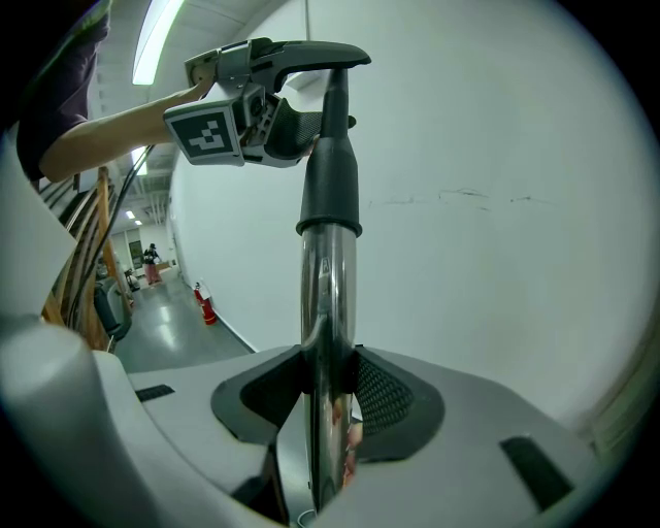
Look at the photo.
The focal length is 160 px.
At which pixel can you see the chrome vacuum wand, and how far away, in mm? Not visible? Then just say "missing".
(328, 308), 92 mm
